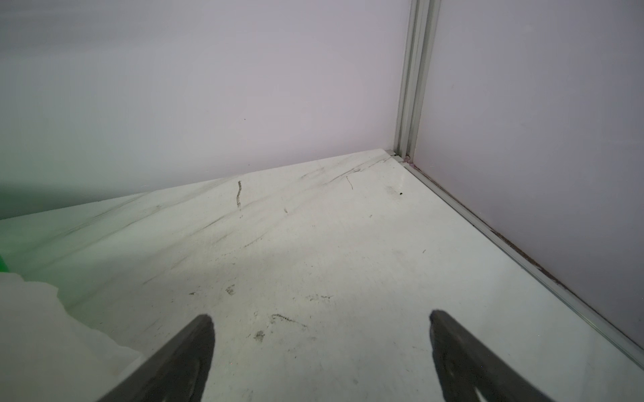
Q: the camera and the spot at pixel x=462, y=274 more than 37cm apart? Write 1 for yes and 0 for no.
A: 0
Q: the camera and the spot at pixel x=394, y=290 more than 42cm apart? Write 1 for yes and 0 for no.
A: 0
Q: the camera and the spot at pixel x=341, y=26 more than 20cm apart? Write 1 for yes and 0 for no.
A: 1
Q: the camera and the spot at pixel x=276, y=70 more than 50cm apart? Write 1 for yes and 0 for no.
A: 0
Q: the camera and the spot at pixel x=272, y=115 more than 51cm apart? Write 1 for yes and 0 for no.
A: 0
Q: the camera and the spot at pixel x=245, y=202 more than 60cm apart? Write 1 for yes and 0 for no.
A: 0
